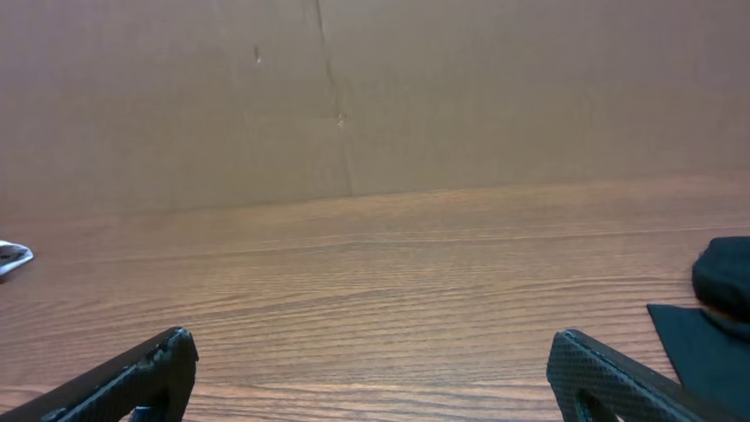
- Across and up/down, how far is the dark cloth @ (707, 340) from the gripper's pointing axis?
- right: 26.3cm, down: 14.6cm
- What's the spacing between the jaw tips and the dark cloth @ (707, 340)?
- 33.9cm
